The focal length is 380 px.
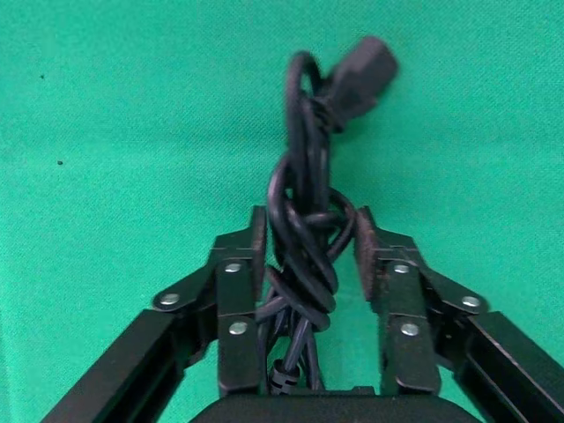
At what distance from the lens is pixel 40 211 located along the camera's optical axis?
0.209m

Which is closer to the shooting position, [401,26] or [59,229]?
[401,26]

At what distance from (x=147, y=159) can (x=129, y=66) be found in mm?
46

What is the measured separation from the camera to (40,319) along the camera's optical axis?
0.219m

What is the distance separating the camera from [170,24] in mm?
187

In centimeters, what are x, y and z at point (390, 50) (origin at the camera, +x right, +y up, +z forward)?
(4.7, 7.0, 16.6)

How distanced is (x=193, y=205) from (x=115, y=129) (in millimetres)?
55

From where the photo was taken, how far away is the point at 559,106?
0.583 ft

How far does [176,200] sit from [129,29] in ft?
0.285

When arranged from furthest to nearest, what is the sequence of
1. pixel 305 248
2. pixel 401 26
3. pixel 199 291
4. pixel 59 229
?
pixel 59 229, pixel 401 26, pixel 305 248, pixel 199 291

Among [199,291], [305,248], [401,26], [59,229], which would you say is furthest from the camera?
[59,229]

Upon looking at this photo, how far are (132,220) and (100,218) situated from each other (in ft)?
0.059

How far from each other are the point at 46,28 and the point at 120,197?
0.298 feet

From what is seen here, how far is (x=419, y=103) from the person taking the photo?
0.183m

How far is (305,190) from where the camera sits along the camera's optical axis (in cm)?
15.5

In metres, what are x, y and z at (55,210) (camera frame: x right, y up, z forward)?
(-0.122, 0.001, 0.208)

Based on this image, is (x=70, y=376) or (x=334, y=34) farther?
(x=70, y=376)

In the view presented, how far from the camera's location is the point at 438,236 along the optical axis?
0.192 metres

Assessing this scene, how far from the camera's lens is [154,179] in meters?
0.200

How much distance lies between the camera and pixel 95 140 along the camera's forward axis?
0.200m

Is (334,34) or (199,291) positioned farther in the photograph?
(334,34)

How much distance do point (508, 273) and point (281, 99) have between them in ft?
0.474

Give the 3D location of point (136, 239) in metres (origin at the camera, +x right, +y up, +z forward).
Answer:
(-0.078, -0.015, 0.206)
